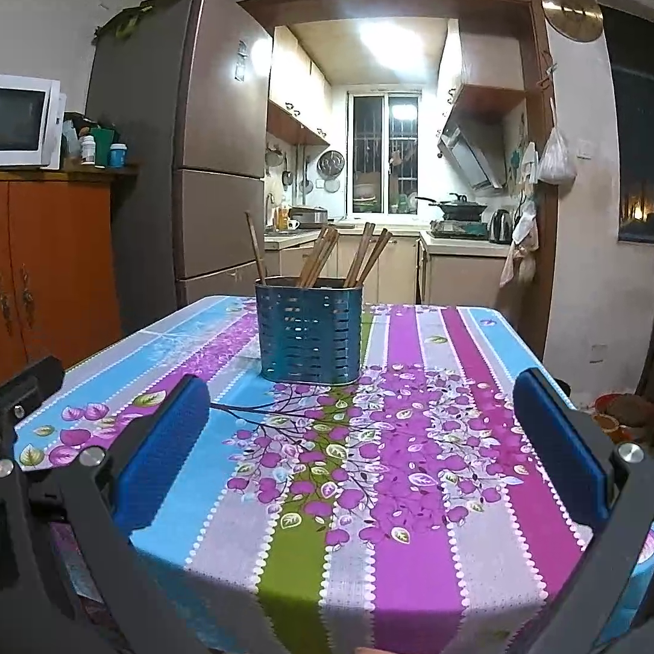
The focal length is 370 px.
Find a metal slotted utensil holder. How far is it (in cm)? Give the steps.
Pixel: (307, 328)
Edge pixels: (259, 329), (360, 332)
Size in the image = √((360 − 259)² + (332 − 329)²) = 101 px
Real size ≈ 14.2 cm
Depth = focal length × real size / size in the image = 370 × 14.2 / 101 = 52.0 cm
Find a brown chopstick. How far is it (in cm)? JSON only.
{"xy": [351, 279], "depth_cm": 51.5}
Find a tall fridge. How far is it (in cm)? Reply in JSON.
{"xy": [184, 91], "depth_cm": 97.1}
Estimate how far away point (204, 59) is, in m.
1.00
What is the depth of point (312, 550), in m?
0.22
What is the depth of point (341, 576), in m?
0.20
